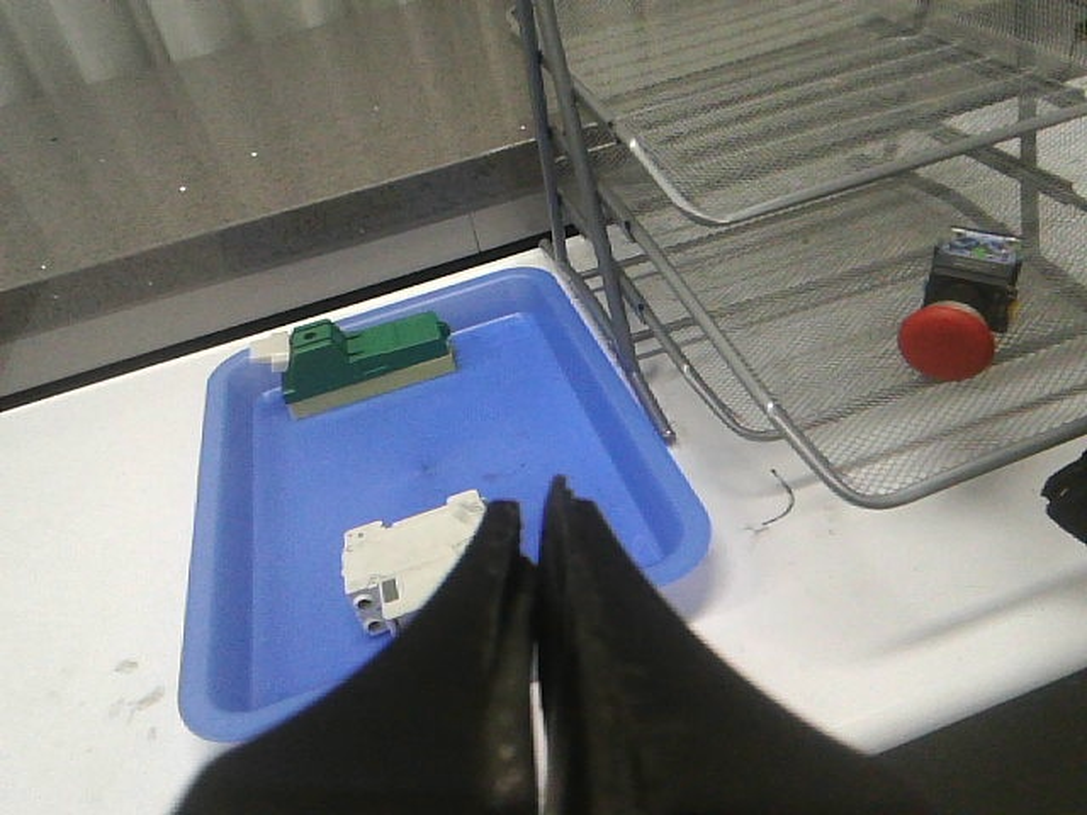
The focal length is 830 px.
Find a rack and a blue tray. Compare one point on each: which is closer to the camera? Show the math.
Rack: pixel (783, 153), depth ≈ 42.3 cm
Blue tray: pixel (534, 406), depth ≈ 53.9 cm
Depths: 42.3 < 53.9
Closer: rack
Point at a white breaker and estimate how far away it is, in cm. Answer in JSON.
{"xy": [398, 561], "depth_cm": 40.8}
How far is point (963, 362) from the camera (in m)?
0.408
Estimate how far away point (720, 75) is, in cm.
53.6
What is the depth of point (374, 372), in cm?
57.4
